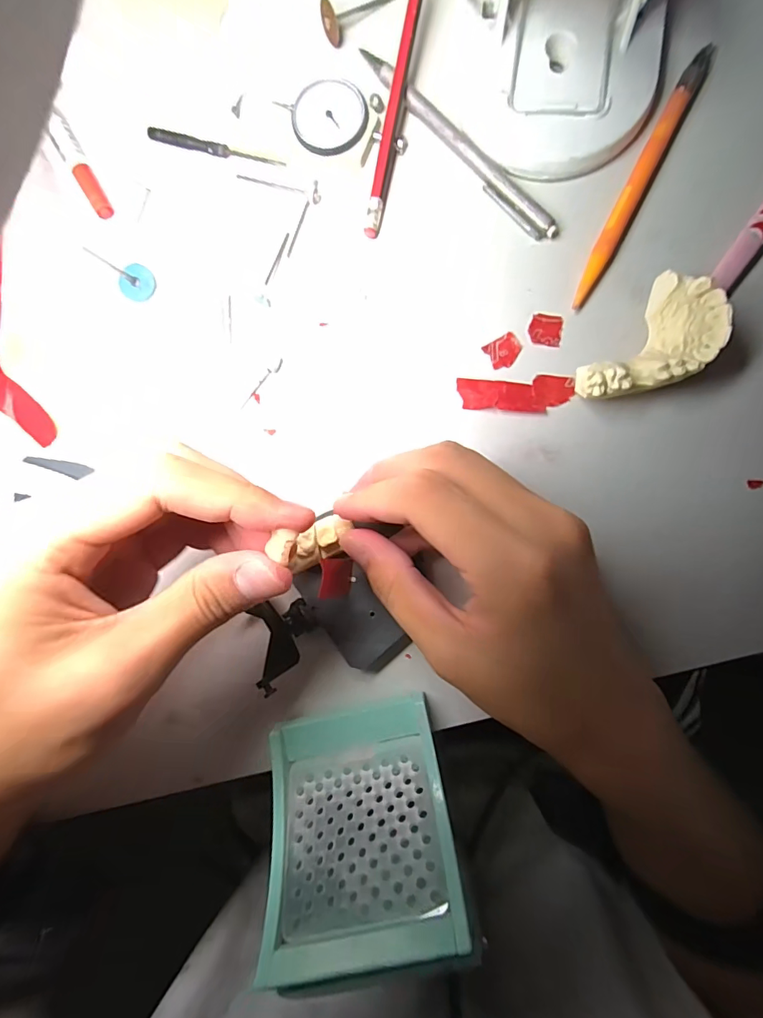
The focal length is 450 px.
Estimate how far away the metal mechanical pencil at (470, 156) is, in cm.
22.6
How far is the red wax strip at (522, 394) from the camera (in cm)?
22.4
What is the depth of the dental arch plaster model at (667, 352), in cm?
20.7
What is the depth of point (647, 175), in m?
0.218
